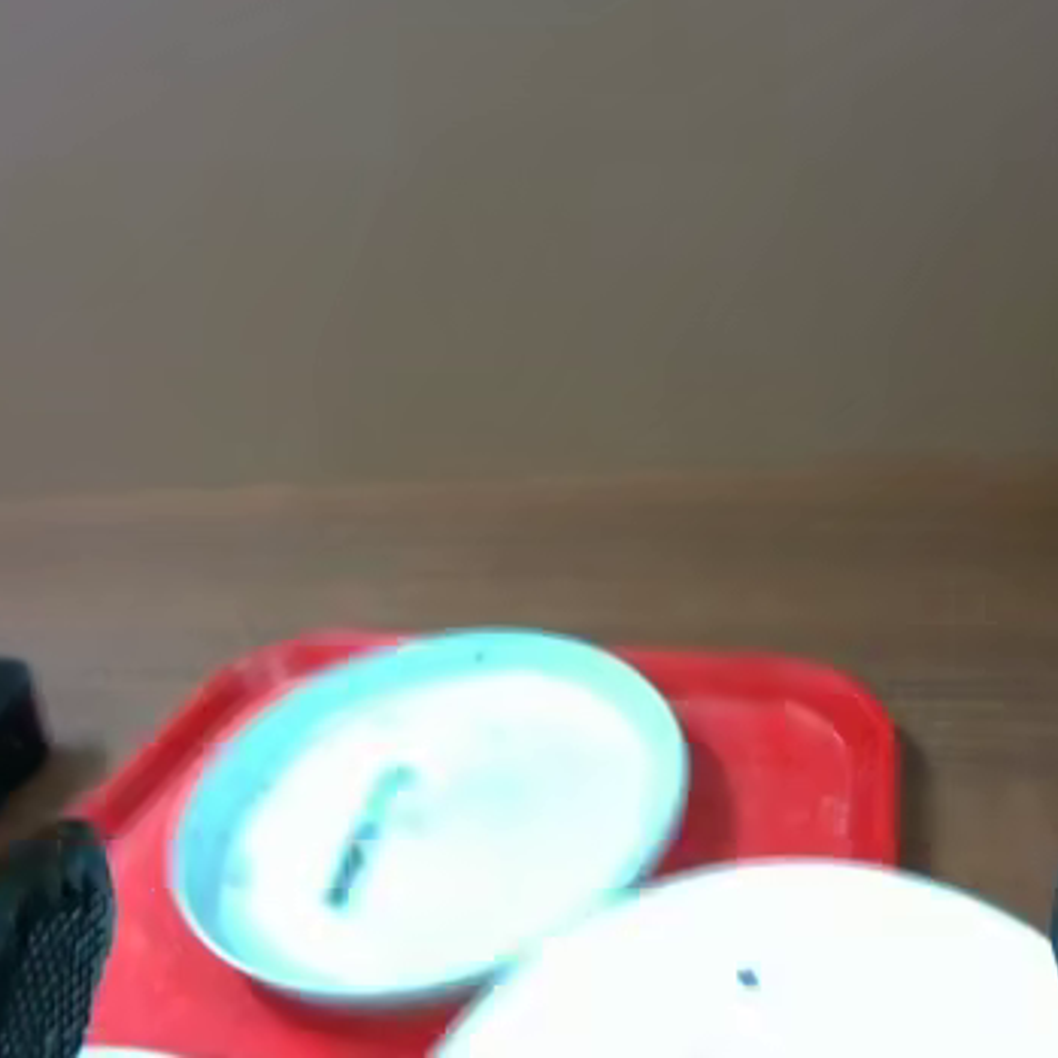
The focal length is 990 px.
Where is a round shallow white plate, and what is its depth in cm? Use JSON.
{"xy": [441, 801], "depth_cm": 38.0}
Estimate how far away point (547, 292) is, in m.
0.595
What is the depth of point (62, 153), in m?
0.611
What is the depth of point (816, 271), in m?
0.562
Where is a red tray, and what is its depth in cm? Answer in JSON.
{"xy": [789, 735], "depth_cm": 39.5}
